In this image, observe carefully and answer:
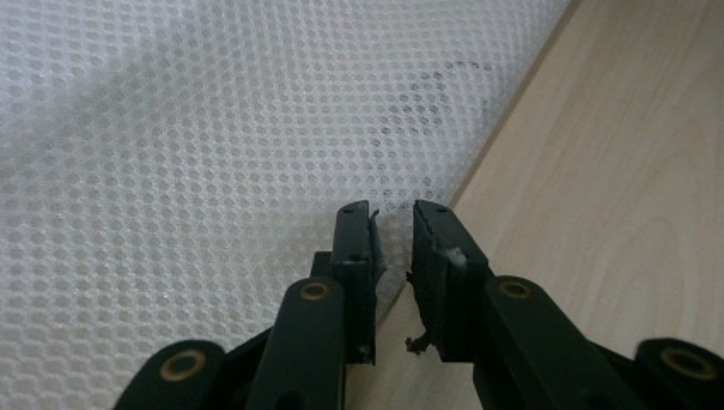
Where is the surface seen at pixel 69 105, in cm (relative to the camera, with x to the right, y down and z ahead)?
(-10.0, -3.4, 12.6)

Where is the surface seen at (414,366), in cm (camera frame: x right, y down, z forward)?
(1.6, 5.0, 11.4)

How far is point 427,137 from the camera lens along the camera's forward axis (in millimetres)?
137

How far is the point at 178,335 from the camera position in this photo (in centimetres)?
10.1

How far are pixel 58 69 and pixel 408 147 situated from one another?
128 millimetres

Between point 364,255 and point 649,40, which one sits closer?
point 364,255

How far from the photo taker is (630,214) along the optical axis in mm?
130

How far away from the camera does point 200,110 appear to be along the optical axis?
13.5 centimetres

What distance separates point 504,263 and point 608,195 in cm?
4.8

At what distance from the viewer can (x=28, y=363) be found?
0.108 meters

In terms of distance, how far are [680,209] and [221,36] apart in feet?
0.593

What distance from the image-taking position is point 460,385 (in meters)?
0.109

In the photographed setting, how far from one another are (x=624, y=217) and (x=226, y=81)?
0.499 ft

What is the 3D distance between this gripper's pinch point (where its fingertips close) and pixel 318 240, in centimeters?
2.3

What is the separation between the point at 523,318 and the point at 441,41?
12.3 cm

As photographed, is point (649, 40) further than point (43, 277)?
Yes

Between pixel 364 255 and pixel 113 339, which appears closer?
pixel 364 255

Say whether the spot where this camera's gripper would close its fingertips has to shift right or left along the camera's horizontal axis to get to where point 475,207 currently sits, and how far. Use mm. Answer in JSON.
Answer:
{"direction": "right", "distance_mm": 30}

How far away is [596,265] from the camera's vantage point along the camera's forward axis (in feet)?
0.405

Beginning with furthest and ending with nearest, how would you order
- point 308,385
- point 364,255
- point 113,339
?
1. point 113,339
2. point 364,255
3. point 308,385

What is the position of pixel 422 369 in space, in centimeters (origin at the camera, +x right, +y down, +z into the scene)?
(1.8, 5.0, 11.2)

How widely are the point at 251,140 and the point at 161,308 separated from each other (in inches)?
2.48

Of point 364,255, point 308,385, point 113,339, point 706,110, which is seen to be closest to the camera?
point 308,385

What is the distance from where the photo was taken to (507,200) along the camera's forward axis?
13.0 centimetres

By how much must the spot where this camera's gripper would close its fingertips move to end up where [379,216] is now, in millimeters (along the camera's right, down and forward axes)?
(-4, -4, -1)

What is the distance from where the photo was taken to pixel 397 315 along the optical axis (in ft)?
0.329

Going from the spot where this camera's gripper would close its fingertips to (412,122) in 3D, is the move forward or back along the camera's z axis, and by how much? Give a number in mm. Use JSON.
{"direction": "forward", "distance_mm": 25}
